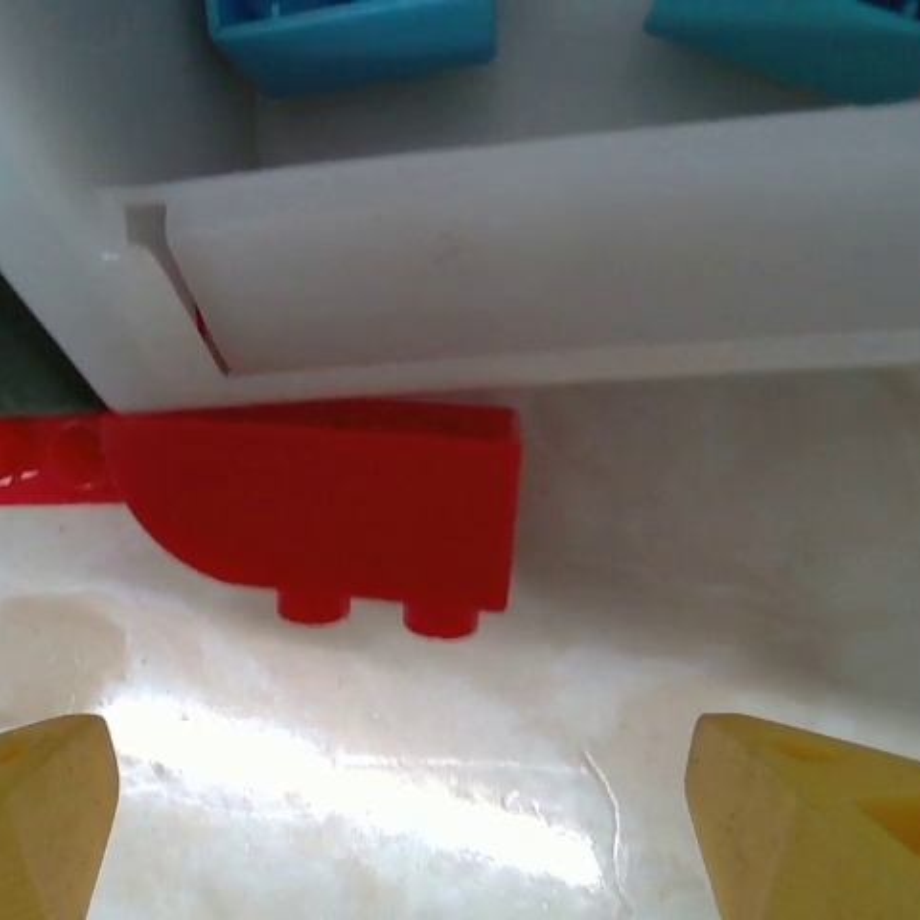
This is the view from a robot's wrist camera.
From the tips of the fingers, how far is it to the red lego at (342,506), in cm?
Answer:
3.3 cm
